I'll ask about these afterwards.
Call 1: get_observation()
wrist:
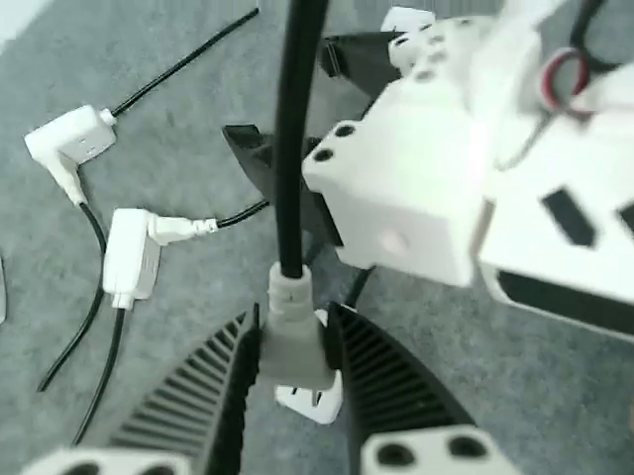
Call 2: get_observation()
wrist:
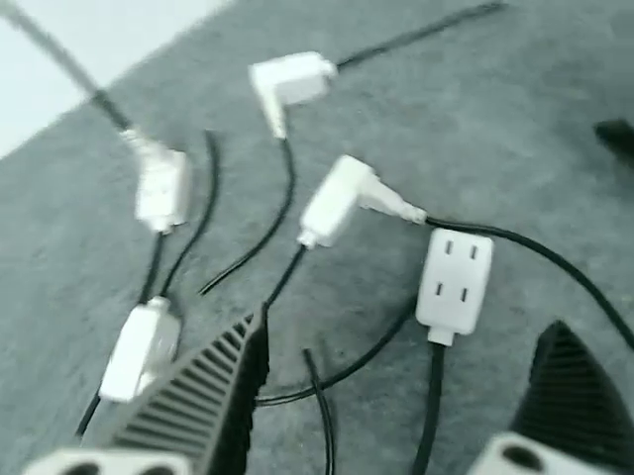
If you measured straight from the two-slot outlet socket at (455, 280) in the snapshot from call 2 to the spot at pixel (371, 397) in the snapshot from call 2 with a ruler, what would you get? about 6.9 centimetres
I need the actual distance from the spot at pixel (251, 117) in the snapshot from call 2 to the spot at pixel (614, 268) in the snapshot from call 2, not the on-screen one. about 22.7 centimetres
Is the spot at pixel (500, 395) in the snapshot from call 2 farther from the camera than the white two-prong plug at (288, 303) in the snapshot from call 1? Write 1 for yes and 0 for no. 1
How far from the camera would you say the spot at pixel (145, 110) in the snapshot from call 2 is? about 32.8 centimetres
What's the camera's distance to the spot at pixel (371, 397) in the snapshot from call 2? about 21.4 centimetres
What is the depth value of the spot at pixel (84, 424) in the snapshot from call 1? about 24.0 centimetres
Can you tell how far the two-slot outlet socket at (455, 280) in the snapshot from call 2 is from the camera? about 21.9 centimetres
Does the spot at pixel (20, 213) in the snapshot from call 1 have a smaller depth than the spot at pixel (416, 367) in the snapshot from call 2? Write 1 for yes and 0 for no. 0
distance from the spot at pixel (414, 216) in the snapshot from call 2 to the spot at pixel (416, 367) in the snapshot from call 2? about 7.9 centimetres
